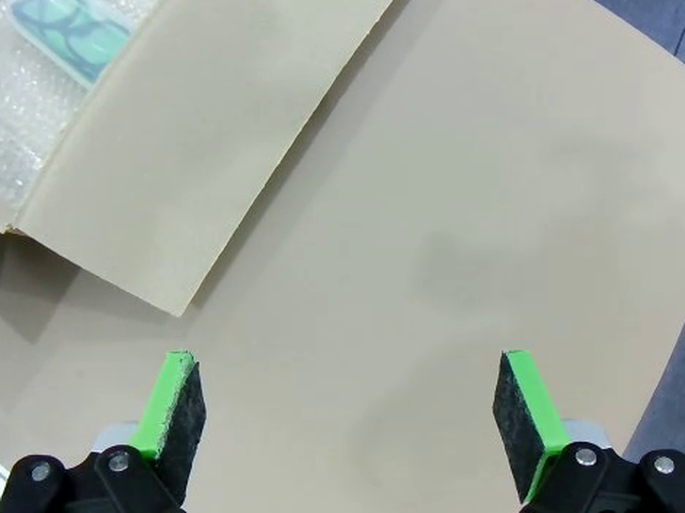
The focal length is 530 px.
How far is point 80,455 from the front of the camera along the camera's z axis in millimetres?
359

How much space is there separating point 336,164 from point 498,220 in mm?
125

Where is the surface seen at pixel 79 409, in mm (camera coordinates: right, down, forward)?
(-205, 119, 362)

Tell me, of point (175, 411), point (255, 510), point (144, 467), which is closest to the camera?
point (144, 467)

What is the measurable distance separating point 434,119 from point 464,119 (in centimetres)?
2.4

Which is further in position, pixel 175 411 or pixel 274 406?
pixel 274 406

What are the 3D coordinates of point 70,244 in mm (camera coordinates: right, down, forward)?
(-166, -6, 292)

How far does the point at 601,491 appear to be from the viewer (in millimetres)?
89

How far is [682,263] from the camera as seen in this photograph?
14.79 inches

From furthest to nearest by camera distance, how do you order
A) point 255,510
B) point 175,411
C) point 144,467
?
point 255,510 → point 175,411 → point 144,467

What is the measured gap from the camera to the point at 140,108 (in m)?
0.294

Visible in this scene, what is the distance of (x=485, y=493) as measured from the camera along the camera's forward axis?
361 millimetres

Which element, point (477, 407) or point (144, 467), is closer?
point (144, 467)

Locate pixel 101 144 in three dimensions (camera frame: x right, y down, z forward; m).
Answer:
(-0.146, -0.065, 0.288)

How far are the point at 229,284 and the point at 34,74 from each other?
245mm

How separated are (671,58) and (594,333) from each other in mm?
263

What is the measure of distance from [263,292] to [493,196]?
18.1 centimetres

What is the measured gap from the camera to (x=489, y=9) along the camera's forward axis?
0.386 meters

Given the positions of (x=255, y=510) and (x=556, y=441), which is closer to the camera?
(x=556, y=441)

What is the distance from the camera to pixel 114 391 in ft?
1.191

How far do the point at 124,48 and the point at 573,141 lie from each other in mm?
332

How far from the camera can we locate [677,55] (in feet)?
4.375

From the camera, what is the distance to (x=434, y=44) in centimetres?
38.3
